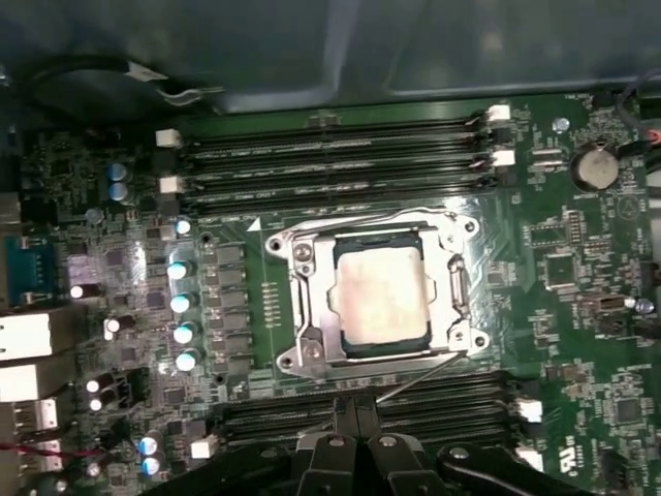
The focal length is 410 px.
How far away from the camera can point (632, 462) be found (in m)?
0.207

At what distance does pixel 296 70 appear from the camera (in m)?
0.164

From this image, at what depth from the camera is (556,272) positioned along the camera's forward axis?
20.5cm

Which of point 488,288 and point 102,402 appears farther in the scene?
point 488,288

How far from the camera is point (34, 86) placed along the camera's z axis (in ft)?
0.443

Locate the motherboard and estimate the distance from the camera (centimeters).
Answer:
[578,311], 20.6 centimeters

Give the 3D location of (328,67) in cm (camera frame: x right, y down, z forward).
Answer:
(0.0, -7.4, 16.3)

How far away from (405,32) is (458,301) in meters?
0.119

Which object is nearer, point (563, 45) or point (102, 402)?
point (563, 45)

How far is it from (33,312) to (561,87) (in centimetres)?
26.1

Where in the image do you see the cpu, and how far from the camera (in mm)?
[381, 296], 191 mm

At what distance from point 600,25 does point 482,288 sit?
0.116 metres

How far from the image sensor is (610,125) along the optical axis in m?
0.207

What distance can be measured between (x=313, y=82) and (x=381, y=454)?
5.74 inches

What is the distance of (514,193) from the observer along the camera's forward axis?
0.668ft

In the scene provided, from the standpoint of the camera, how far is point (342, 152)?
0.637 ft

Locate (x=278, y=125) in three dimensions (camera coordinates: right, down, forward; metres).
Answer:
(-0.024, -0.061, 0.196)

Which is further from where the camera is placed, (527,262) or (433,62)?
(527,262)

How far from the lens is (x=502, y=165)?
0.610 feet
